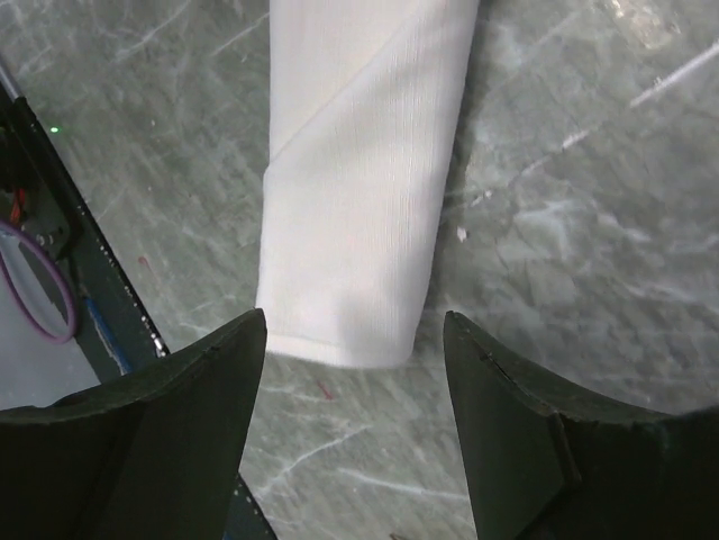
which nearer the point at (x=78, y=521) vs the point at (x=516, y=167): the point at (x=78, y=521)
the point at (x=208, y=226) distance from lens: 27.6 cm
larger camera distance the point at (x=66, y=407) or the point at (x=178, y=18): the point at (x=178, y=18)
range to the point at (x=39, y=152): 35.1 cm
